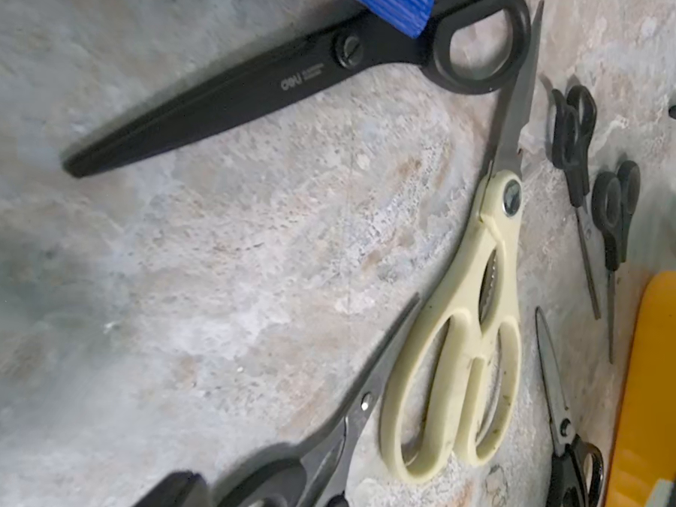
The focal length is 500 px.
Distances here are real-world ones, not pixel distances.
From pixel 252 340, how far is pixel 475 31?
0.443 ft

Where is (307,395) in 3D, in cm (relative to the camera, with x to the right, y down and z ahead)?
(-0.7, 4.1, 16.7)

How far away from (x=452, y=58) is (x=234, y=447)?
141 millimetres

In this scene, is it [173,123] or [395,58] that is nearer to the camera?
[173,123]

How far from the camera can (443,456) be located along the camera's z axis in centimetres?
19.9

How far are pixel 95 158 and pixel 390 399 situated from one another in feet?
0.392

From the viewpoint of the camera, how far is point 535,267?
252mm

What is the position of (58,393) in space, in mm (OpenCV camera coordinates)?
(-57, 27, 123)

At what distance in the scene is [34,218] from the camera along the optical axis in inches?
4.51

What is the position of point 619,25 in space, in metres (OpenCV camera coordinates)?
(0.176, -0.134, 0.279)

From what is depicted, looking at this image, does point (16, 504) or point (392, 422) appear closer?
point (16, 504)

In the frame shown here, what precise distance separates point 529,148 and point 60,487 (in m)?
0.206

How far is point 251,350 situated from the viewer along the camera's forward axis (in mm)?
151

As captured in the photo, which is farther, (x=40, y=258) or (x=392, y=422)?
(x=392, y=422)

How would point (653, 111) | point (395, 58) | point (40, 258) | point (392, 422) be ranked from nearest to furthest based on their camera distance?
point (40, 258) → point (395, 58) → point (392, 422) → point (653, 111)

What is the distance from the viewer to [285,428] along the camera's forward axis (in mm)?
163

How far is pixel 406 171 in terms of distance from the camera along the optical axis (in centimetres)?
17.9

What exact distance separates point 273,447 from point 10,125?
0.338 ft

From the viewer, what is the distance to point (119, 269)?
0.126 metres

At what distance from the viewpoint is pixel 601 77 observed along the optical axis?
273mm

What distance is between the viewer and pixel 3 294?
0.374 ft

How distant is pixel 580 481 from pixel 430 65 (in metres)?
0.274

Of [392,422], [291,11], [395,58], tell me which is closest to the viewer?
[291,11]
